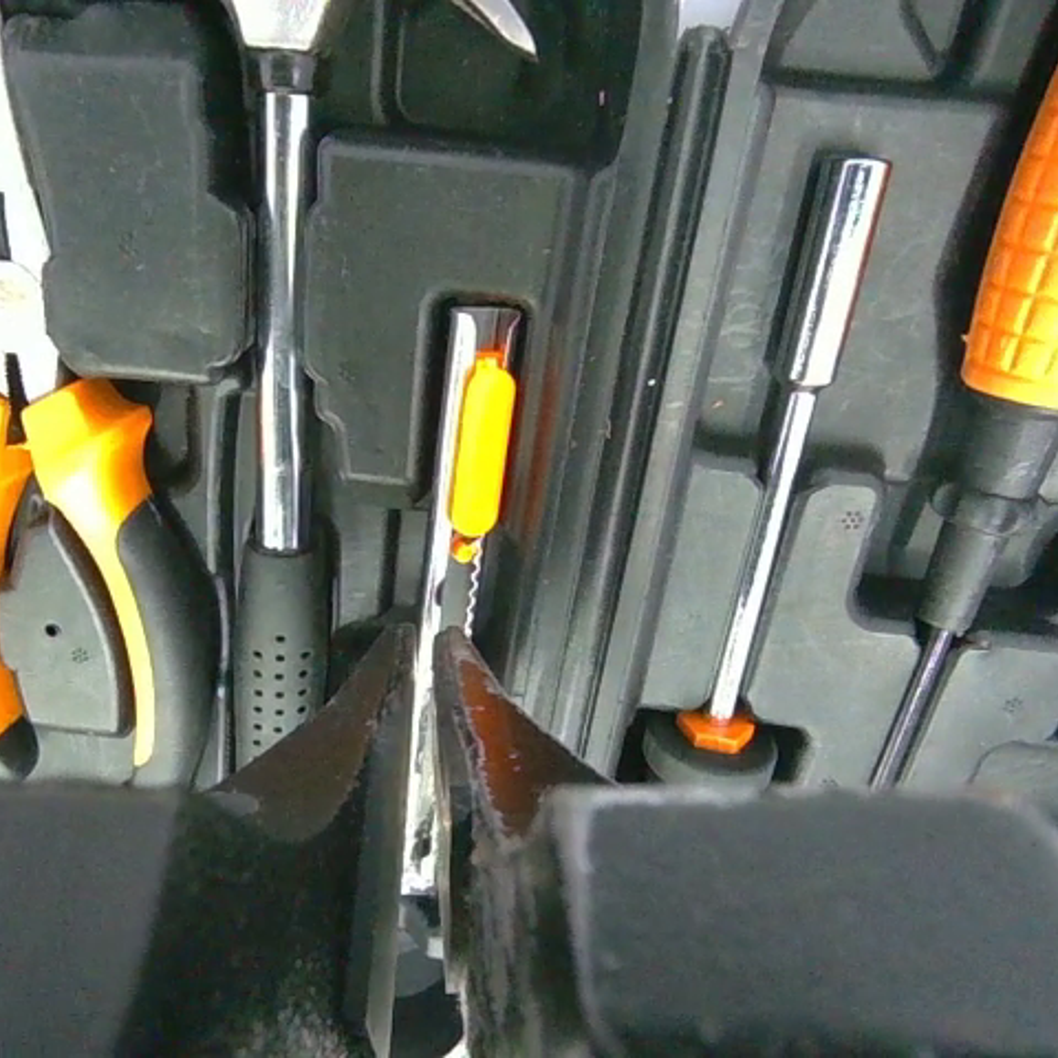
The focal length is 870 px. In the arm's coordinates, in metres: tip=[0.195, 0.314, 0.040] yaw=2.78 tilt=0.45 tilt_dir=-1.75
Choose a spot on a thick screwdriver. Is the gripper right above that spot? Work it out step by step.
Thick screwdriver: pixel (1043, 364)
Where the gripper would land: (427, 619)
Error right in the picture ≈ 0.093 m
Error up in the picture ≈ 0.049 m
Picture right, in the arm's axes = (cos(yaw), sin(yaw)) = (cos(2.78), sin(2.78)) = (-0.935, 0.354)
Picture up, in the arm's axes = (-sin(yaw), cos(yaw)) = (-0.354, -0.935)
Move = error right × picture right + error up × picture up = 0.093 × (-0.935, 0.354) + 0.049 × (-0.354, -0.935) = (-0.104, -0.013) m
Goal = tip + move = (0.195, 0.314) + (-0.104, -0.013) = (0.091, 0.301) m
Length of the move = √((-0.104)² + (-0.013)²) = 0.105 m
Lined up (within 0.02 m)? 0.105 ≥ 0.02, so no
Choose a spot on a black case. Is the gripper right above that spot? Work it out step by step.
Black case: pixel (607, 186)
Where the gripper would land: (427, 619)
Error right in the picture ≈ 0.026 m
Error up in the picture ≈ 0.074 m
Picture right, in the arm's axes = (cos(yaw), sin(yaw)) = (cos(2.78), sin(2.78)) = (-0.935, 0.354)
Picture up, in the arm's axes = (-sin(yaw), cos(yaw)) = (-0.354, -0.935)
Move = error right × picture right + error up × picture up = 0.026 × (-0.935, 0.354) + 0.074 × (-0.354, -0.935) = (-0.051, -0.060) m
Goal = tip + move = (0.195, 0.314) + (-0.051, -0.060) = (0.144, 0.254) m
Length of the move = √((-0.051)² + (-0.060)²) = 0.079 m
Lined up (within 0.02 m)? 0.079 ≥ 0.02, so no
